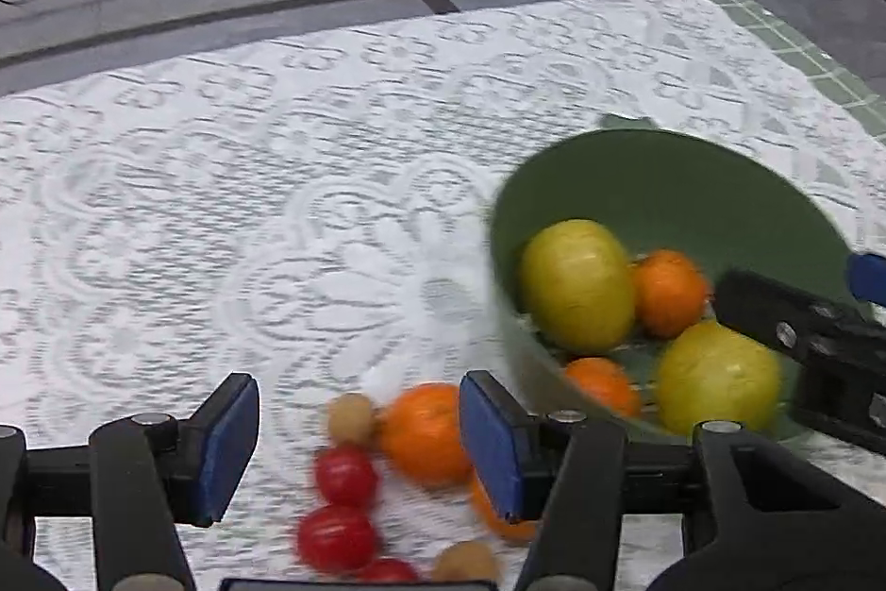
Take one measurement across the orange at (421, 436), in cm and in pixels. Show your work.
Actual size: about 4.4 cm
Edge pixels: (413, 387), (430, 487)
Apparent size = sqrt((430 - 413)^2 + (487 - 387)^2) = 101 px
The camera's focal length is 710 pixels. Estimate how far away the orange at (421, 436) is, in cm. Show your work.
Distance = focal length * actual size / apparent size = 710 * 4.4 / 101 = 30.9 cm
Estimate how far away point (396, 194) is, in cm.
44.3
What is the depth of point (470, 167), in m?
0.465
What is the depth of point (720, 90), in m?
0.542
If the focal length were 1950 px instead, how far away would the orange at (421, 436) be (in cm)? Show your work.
Distance = focal length * actual size / apparent size = 1950 * 4.4 / 101 = 85.0 cm
